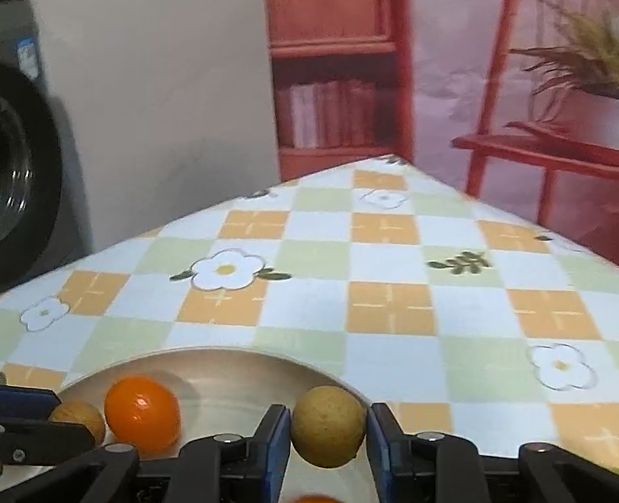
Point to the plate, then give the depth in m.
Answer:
[228,374], 0.241 m

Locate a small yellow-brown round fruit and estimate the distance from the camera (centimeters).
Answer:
[329, 435], 13.1 centimeters

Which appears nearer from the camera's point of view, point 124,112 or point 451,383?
point 451,383

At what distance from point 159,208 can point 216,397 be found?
106.6 centimetres

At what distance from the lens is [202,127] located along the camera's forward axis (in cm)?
110.7

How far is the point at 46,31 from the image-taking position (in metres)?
1.015

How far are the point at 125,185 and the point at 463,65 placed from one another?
88.3 cm

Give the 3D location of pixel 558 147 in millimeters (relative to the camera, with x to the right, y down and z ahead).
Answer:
(394, -174, 712)

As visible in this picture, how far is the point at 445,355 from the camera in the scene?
0.272 metres

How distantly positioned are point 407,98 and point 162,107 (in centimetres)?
63.3

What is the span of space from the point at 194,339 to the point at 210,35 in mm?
892

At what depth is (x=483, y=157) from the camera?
0.747 m

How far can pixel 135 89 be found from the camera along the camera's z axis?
1083 millimetres

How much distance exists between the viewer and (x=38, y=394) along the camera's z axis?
194 mm

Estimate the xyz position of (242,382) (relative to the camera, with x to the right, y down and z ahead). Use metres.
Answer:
(-0.034, 0.064, 0.239)

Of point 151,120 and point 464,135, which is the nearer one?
point 464,135

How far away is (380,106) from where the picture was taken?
0.721 metres

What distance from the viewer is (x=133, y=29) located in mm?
1011

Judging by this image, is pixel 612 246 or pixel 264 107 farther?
pixel 264 107
